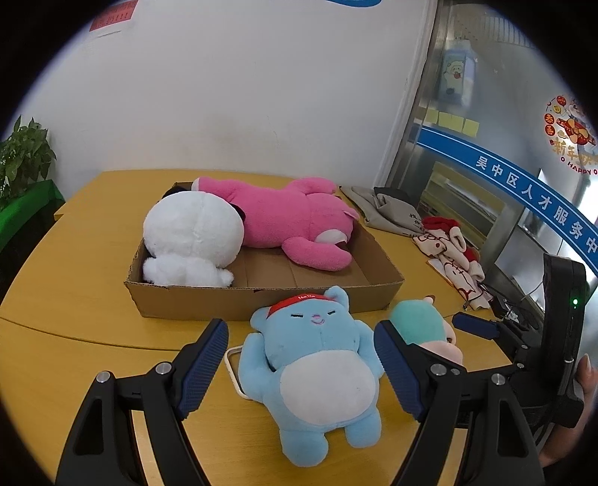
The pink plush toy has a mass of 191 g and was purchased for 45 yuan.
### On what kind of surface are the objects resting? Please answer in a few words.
A yellow wooden table

### Along the viewing direction, how far away is the spot at column 223, row 149? Reply in plain English.
Its depth is about 80.7 cm.

### How far from the camera would you say the blue plush at column 318, row 374 is? Reply in plain English.
About 19.8 cm from the camera.

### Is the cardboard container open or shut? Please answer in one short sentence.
The cardboard container is open at the top.

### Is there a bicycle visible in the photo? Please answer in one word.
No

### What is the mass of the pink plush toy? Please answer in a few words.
191 g

